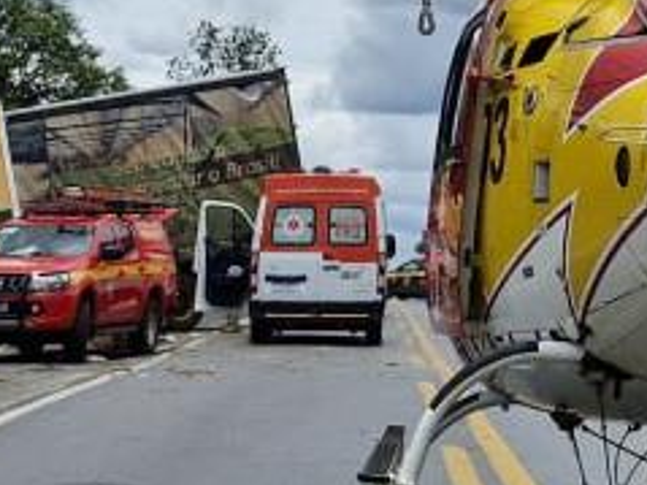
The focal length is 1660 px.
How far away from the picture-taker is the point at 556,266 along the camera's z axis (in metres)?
5.49

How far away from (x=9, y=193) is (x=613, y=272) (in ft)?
70.5

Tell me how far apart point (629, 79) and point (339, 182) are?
2261cm

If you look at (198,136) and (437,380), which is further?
(198,136)

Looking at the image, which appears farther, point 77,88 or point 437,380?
point 77,88

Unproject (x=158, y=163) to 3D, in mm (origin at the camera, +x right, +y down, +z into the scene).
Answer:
(-3008, -1427, 30240)

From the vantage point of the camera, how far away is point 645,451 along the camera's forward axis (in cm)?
1148

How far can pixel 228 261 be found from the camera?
102ft

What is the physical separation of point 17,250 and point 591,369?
1824cm

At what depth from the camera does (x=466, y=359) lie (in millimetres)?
7126

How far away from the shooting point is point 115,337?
81.5 feet

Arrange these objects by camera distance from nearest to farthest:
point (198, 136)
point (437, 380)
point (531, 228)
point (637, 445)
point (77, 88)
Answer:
point (531, 228) → point (637, 445) → point (437, 380) → point (198, 136) → point (77, 88)

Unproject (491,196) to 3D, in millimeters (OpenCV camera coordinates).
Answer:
(626, -171, 6240)

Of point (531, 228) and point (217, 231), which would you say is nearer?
point (531, 228)

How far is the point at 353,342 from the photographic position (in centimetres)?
2819

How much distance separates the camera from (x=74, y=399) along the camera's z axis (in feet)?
52.9

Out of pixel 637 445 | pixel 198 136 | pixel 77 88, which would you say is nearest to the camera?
pixel 637 445

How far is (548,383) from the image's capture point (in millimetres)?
5775

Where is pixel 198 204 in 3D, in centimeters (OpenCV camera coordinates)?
(-234, -71, 3115)

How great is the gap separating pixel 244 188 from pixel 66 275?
9789 mm

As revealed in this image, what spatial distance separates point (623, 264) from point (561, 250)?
0.43 meters

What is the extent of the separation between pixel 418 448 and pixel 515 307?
2.05 feet

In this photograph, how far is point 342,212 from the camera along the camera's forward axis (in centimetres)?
2735
